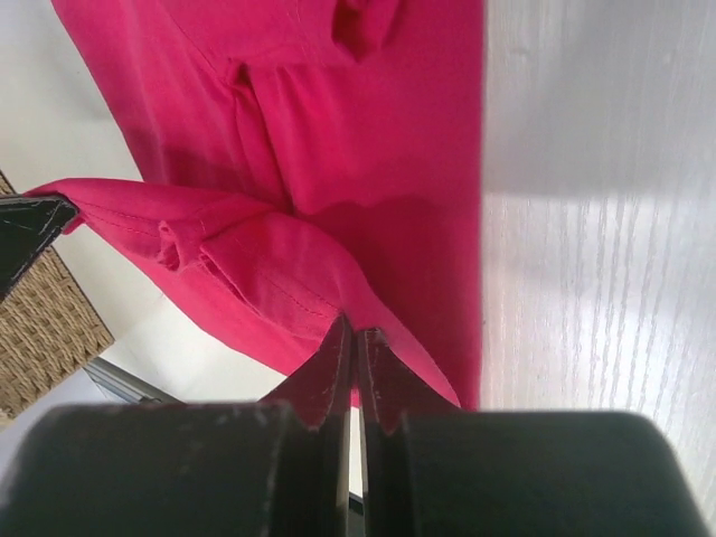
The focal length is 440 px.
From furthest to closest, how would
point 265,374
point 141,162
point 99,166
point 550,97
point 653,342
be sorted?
1. point 265,374
2. point 99,166
3. point 141,162
4. point 653,342
5. point 550,97

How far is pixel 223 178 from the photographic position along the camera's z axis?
236mm

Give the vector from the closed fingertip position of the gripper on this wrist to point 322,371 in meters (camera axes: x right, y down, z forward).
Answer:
(-0.006, 0.004, -0.055)

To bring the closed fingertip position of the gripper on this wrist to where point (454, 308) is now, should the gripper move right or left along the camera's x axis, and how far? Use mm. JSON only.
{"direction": "right", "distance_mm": 49}

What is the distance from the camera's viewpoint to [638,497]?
2.9 cm

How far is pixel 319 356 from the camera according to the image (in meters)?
0.105

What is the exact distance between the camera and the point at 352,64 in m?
0.163

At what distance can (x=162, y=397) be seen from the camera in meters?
0.582

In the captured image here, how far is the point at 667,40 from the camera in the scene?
0.121 metres

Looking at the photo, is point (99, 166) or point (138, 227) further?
point (99, 166)

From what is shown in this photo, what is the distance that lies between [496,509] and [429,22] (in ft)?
0.504

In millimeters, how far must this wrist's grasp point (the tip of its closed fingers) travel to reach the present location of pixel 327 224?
77

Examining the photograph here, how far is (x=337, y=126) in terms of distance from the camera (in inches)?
7.33

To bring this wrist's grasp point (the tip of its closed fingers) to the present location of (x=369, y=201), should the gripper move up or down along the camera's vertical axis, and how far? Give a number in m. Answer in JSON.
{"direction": "up", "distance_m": 0.050}

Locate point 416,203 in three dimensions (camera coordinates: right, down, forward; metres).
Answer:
(0.026, -0.030, 0.189)

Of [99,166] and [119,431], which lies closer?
[119,431]

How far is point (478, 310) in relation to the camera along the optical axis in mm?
204

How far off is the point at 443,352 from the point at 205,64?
0.180m

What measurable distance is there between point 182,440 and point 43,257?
1.825 ft

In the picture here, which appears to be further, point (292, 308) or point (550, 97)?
point (292, 308)

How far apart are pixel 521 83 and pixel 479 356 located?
0.129m

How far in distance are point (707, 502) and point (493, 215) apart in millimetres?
171

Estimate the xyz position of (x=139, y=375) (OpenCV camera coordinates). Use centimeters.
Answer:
(-29.4, 14.0, 59.0)

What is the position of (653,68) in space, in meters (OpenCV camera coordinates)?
(0.087, -0.060, 0.126)

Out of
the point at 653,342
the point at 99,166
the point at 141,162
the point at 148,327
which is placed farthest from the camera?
the point at 148,327

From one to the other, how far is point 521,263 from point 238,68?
15.0 centimetres

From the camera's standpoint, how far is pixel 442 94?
158 mm
